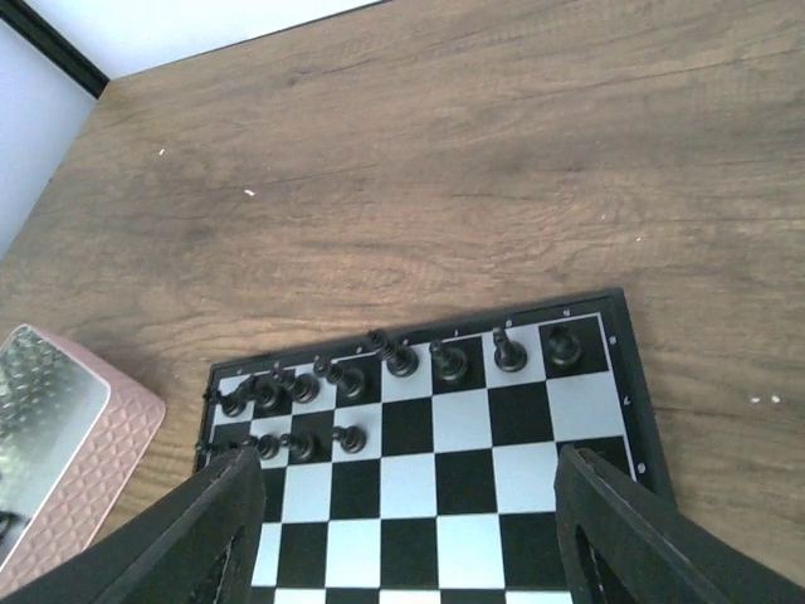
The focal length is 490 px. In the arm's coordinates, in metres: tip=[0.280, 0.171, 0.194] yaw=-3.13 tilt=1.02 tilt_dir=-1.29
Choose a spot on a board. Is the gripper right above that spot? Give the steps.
Board: at (437, 515)
Going straight down, the gripper lands at: (547, 541)
Gap right in the picture ≈ -0.054 m
Gap up in the picture ≈ 0.014 m
Picture right, in the arm's axes = (cos(yaw), sin(yaw)) = (cos(-3.13), sin(-3.13)) = (-1.000, -0.012)
Picture up, in the arm's axes = (-sin(yaw), cos(yaw)) = (0.012, -1.000)
Move = gap right × picture right + gap up × picture up = -0.054 × (-1.000, -0.012) + 0.014 × (0.012, -1.000) = (0.054, -0.013) m
New position = tip + move = (0.280, 0.171) + (0.054, -0.013) = (0.334, 0.158) m
Distance to move = √(0.054² + (-0.013)²) = 0.056 m
Lined up (within 0.02 m)? 0.056 ≥ 0.02, so no
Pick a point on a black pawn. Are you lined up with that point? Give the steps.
Black pawn: at (510, 352)
Going straight down, the gripper lands at: (547, 541)
Gap right in the picture ≈ -0.005 m
Gap up in the picture ≈ 0.087 m
Picture right, in the arm's axes = (cos(yaw), sin(yaw)) = (cos(-3.13), sin(-3.13)) = (-1.000, -0.012)
Picture up, in the arm's axes = (-sin(yaw), cos(yaw)) = (0.012, -1.000)
Move = gap right × picture right + gap up × picture up = -0.005 × (-1.000, -0.012) + 0.087 × (0.012, -1.000) = (0.006, -0.087) m
New position = tip + move = (0.280, 0.171) + (0.006, -0.087) = (0.286, 0.084) m
Distance to move = √(0.006² + (-0.087)²) = 0.087 m
Lined up (within 0.02 m)? 0.087 ≥ 0.02, so no
